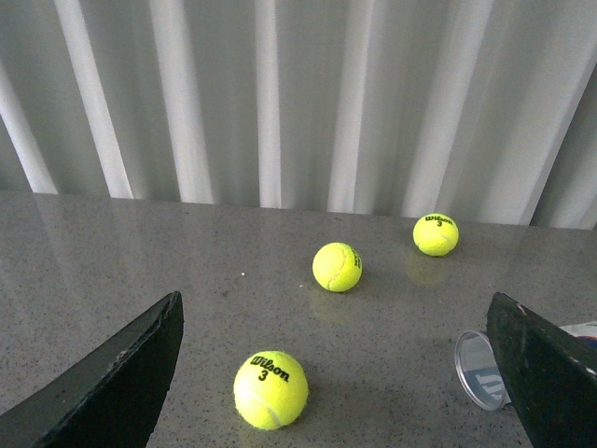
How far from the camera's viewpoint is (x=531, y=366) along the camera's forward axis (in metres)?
0.083

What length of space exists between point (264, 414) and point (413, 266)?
351mm

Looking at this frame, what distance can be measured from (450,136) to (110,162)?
0.609m

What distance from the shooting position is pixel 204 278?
530 mm

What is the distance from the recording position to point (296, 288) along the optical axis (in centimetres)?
51.9

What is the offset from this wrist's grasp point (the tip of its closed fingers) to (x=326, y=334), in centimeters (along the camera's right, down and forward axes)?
(2.6, 10.5, 34.8)

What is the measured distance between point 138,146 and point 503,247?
67.9 cm

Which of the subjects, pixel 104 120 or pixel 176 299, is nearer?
pixel 176 299

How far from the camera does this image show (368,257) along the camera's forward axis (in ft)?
1.958

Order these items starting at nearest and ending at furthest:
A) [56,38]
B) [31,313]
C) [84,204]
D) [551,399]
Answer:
[551,399]
[31,313]
[56,38]
[84,204]

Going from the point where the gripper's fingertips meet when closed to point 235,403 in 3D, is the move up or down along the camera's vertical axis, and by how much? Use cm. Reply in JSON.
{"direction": "down", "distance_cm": 15.0}

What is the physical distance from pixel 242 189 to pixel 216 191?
49mm

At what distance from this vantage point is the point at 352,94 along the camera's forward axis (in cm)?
59.9

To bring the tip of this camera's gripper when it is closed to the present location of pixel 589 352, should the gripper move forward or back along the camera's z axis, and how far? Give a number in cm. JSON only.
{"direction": "back", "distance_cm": 2.6}

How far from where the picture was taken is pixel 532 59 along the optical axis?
569 millimetres

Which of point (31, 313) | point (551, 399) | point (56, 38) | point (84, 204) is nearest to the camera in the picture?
point (551, 399)

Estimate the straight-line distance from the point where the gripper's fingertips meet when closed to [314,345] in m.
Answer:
0.350

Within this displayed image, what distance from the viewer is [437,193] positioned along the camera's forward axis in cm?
68.2

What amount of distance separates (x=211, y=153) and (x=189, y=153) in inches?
1.51

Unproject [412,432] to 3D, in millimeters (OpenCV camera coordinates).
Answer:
(108, 191, 348)

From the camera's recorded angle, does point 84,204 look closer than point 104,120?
No

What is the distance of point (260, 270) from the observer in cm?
55.3

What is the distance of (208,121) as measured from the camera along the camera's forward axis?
642 millimetres

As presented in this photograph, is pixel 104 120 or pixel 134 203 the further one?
pixel 134 203

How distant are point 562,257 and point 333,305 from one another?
0.430m

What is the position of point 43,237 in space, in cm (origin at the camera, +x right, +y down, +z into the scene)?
(-41.4, 1.3, 60.0)

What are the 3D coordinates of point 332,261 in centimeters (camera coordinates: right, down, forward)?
(4.5, 4.2, 49.1)
